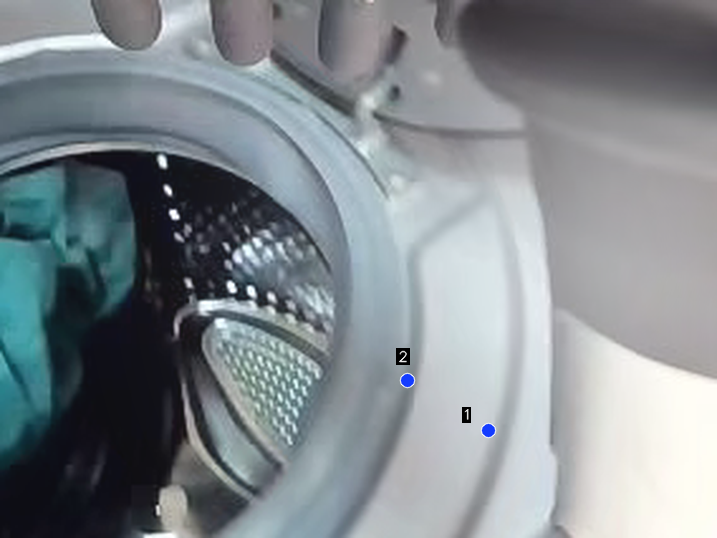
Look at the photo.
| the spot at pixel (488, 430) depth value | 29.9 cm |
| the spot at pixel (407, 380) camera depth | 31.1 cm |
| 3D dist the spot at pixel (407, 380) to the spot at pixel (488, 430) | 3.5 cm |
